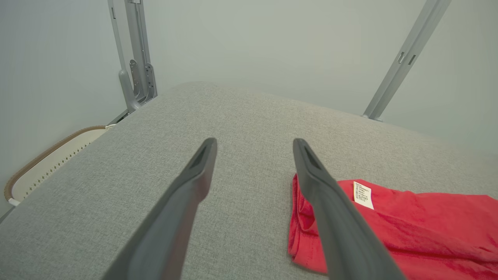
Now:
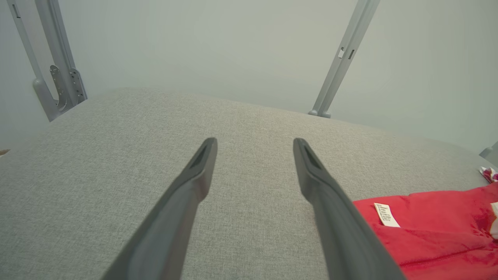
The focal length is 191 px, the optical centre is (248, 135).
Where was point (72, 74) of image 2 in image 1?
[147, 68]
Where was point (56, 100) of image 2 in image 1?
[132, 89]
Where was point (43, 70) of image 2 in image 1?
[126, 63]
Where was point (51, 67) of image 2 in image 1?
[131, 61]
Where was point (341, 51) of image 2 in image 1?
[401, 56]
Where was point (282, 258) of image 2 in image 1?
hidden
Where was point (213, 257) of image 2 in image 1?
[288, 221]
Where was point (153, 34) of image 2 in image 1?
[219, 36]
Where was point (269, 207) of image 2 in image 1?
hidden
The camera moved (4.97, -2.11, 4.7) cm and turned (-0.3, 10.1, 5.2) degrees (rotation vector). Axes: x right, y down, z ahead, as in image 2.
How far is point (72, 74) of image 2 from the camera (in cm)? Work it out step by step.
In image 1: (147, 68)
Lens distortion: too large to triangulate
Depth by eye: about 67.5 cm
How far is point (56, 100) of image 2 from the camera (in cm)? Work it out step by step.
In image 1: (132, 89)
Lens distortion: too large to triangulate
Depth by eye: about 69.9 cm
